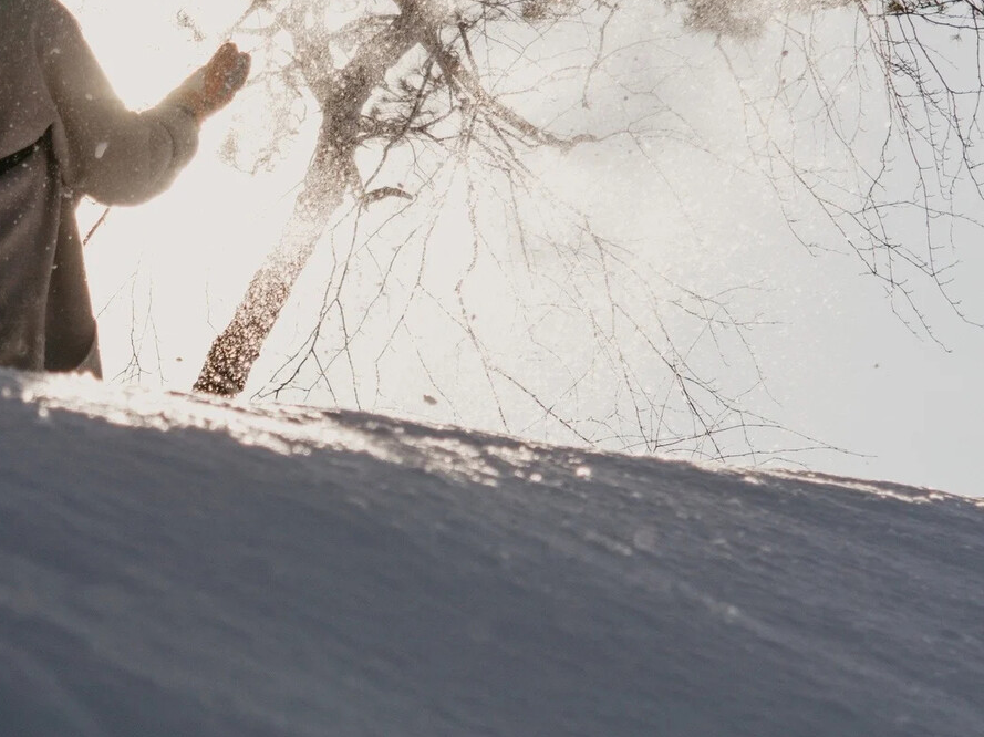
1. Is the spot at pixel (21,21) nearer than 2 metres to the camera or not? (Y/N)
N
2. The glove at (214,82): more than 1.7 metres from the lens or not? (Y/N)
Y
3. Looking from the camera, how much further away is the spot at pixel (47,60) than the spot at pixel (499,675) (metres)?
about 1.01 metres
4. How far away from the viewer does the spot at pixel (163,722) sit (metres)?
about 1.29 metres
5. Straight-line distance, the glove at (214,82) to the spot at pixel (47,60) (metres)?
about 0.38 metres
6. Distance from the spot at pixel (499,675) to the spot at pixel (163,722) (metres)?
about 0.34 metres
